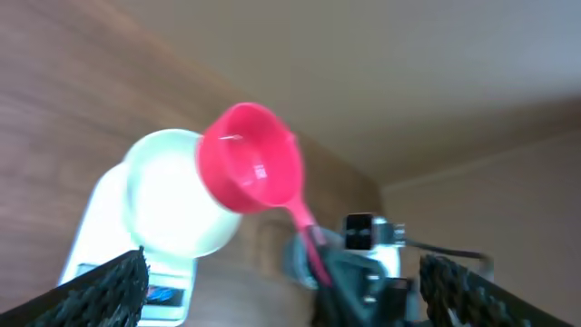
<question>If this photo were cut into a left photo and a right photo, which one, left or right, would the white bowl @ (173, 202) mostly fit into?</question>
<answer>left</answer>
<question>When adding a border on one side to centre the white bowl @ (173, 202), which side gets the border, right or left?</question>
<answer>left</answer>
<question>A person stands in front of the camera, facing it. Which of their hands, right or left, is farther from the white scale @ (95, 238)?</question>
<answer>left</answer>
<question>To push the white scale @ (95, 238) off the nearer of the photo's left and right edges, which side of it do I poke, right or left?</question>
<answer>right</answer>
